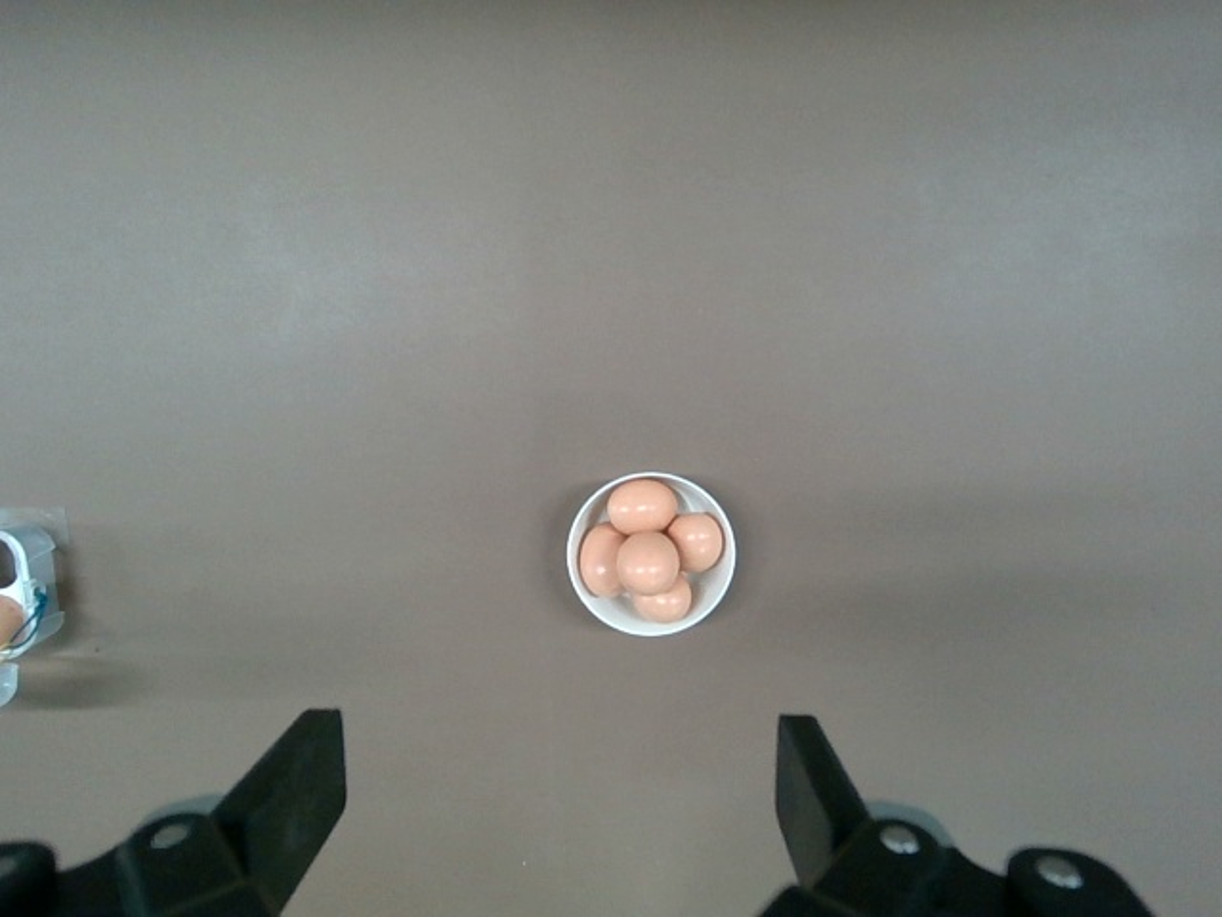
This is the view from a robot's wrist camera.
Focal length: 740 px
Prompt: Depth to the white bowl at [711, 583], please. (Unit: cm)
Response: 53.3cm

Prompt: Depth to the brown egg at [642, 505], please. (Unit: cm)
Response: 51.8cm

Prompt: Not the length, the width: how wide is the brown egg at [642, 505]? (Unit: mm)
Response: 35mm

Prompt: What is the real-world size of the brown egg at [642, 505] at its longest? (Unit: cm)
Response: 4.9cm

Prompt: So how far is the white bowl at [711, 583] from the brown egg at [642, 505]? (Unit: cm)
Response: 7.7cm

